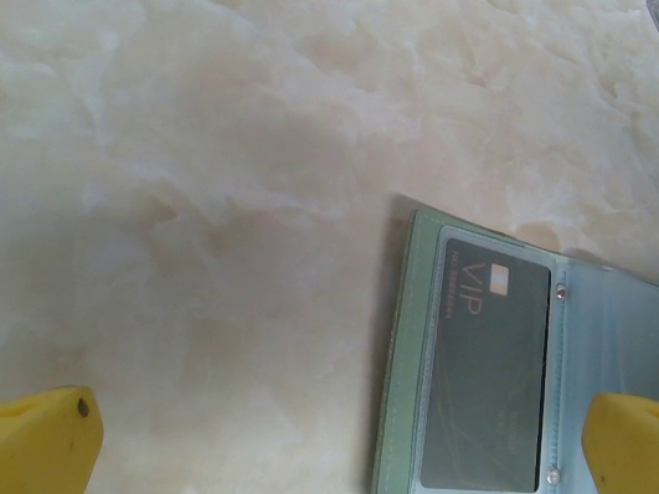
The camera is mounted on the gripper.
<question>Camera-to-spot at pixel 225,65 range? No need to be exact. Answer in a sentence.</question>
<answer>In this image, the depth of the spot at pixel 225,65 is roughly 17 centimetres.</answer>
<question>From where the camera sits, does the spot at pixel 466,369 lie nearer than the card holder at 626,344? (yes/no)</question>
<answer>Yes.</answer>
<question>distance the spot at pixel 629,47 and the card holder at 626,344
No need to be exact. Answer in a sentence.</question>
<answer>The Euclidean distance from the spot at pixel 629,47 to the card holder at 626,344 measures 16 centimetres.</answer>
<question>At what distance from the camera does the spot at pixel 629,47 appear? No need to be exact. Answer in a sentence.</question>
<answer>From where the picture was taken, the spot at pixel 629,47 is about 26 centimetres away.</answer>
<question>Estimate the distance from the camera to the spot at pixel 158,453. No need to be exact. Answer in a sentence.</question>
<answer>The distance from the camera to the spot at pixel 158,453 is 14 centimetres.</answer>
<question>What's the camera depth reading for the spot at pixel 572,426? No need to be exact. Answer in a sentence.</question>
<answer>The spot at pixel 572,426 appears at a camera distance of 19 centimetres.</answer>
